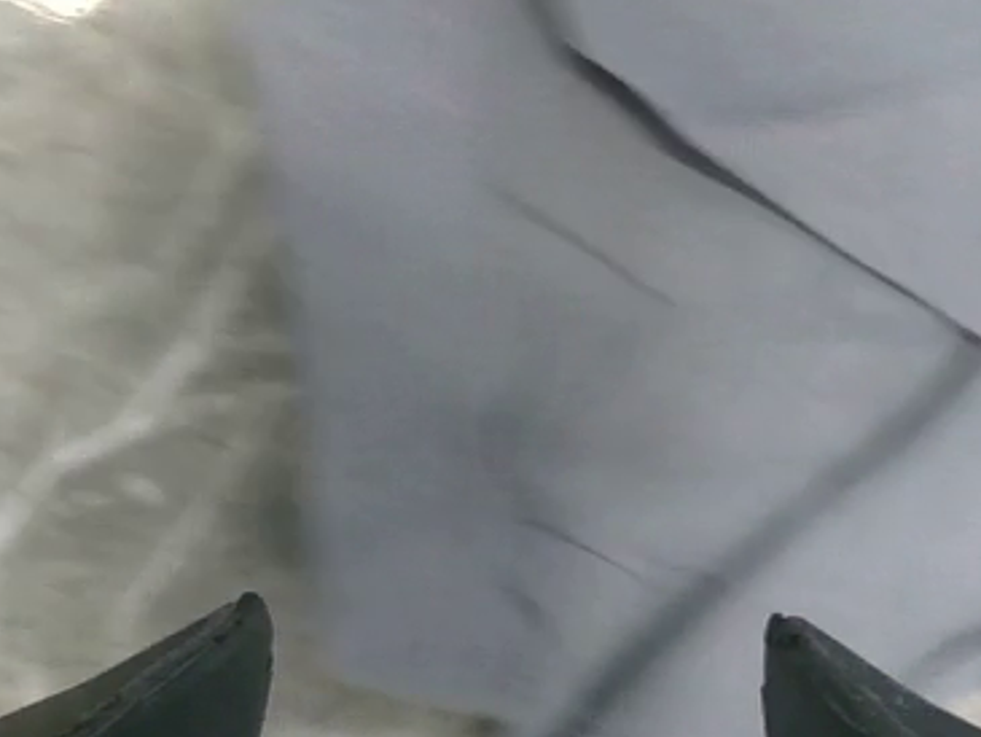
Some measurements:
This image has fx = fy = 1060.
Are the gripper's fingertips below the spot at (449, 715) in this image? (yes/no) no
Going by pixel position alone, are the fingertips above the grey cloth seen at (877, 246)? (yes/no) no
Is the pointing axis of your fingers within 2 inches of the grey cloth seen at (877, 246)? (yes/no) no
